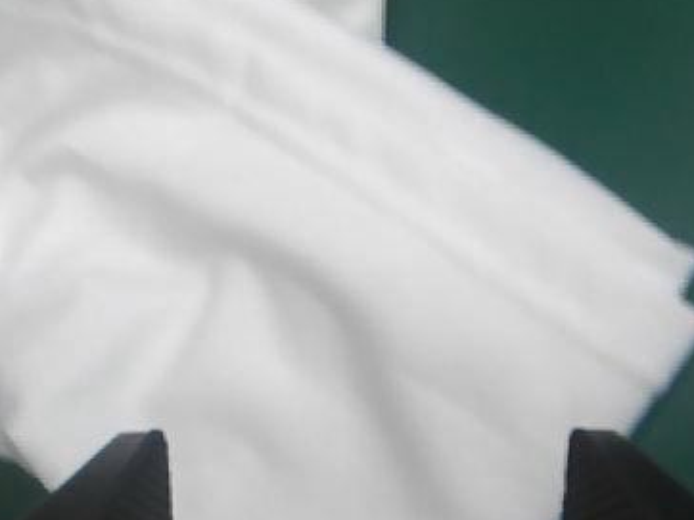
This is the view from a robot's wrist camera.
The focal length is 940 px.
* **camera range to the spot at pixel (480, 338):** 252 mm
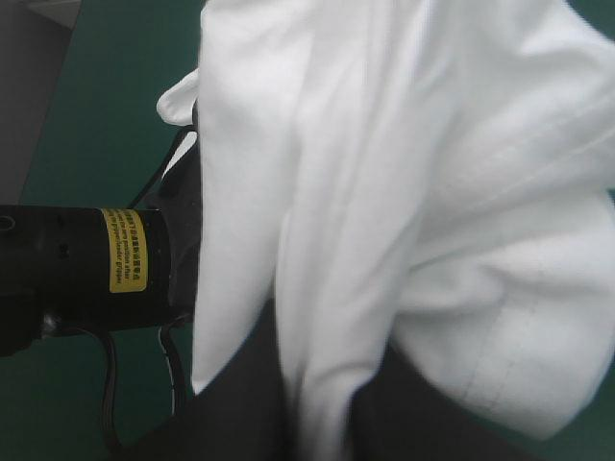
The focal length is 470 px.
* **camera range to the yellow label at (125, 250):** 237 mm
